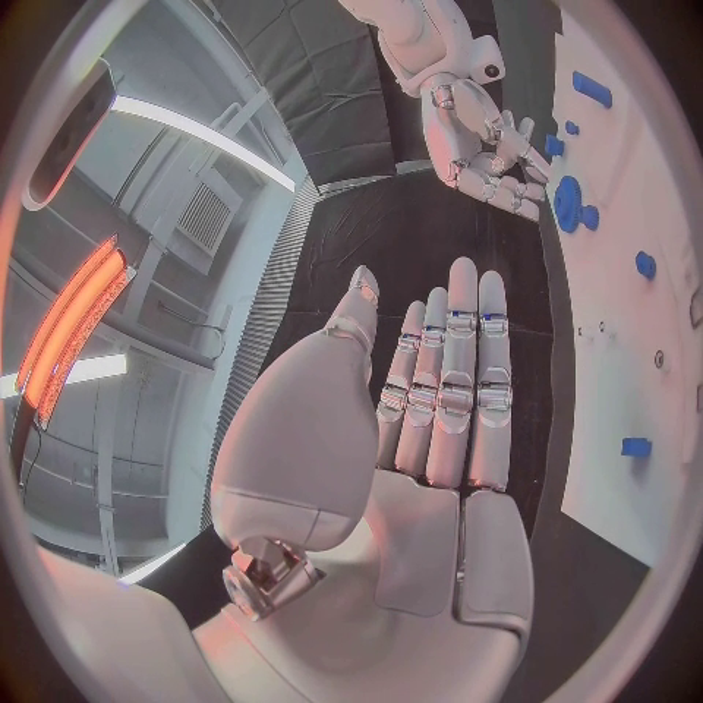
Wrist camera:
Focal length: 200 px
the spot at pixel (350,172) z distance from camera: 110.4 centimetres
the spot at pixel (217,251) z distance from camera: 188.8 centimetres
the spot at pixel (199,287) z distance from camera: 180.7 centimetres
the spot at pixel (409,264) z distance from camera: 82.3 centimetres
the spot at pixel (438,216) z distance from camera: 79.7 centimetres
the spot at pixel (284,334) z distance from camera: 115.1 centimetres
